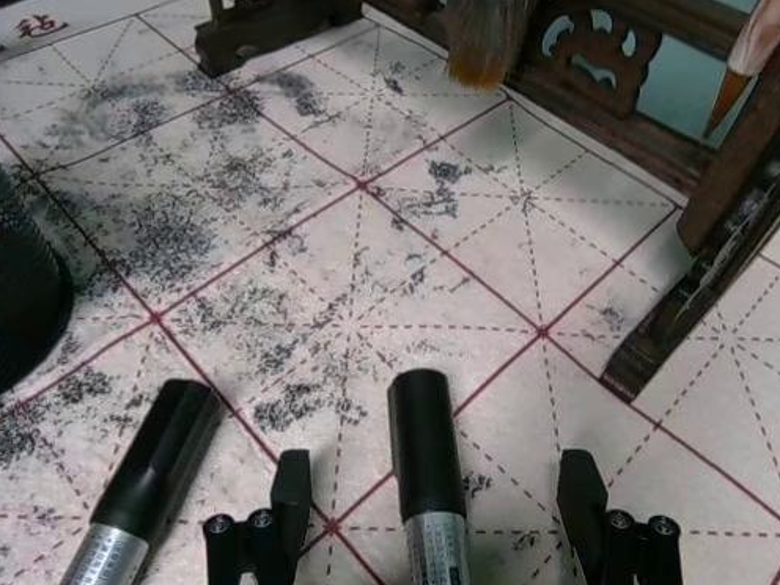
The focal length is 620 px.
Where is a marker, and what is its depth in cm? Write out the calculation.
Location: (161, 463)
Endpoints: (97, 507), (157, 540)
Size in the image = √((157 − 97)² + (540 − 507)²) = 68 px
Actual size ≈ 1.9 cm
Distance = focal length × actual size ÷ size in the image = 620 × 1.9 ÷ 68 = 17.3 cm
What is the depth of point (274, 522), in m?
0.135
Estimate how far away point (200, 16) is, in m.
0.359
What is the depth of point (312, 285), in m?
0.238
